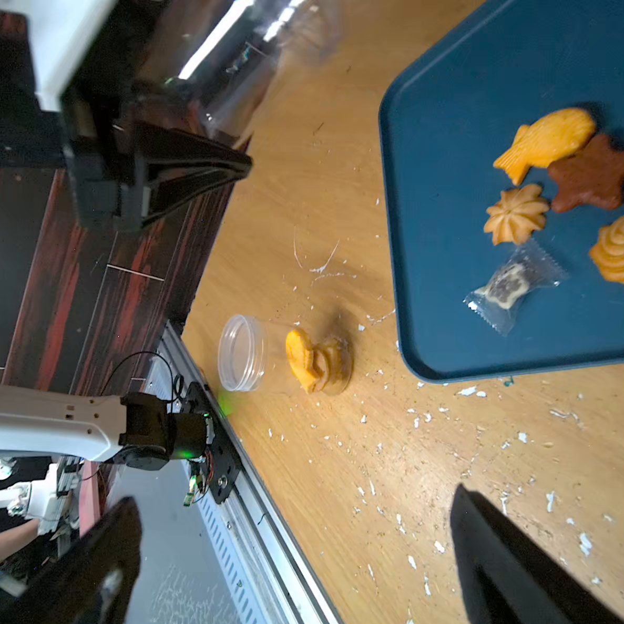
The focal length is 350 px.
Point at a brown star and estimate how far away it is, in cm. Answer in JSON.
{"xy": [592, 174], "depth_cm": 22.6}
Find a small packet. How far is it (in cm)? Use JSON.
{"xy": [529, 270], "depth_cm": 25.1}
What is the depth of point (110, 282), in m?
0.692
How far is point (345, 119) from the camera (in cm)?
45.1
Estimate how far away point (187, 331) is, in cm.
70.5
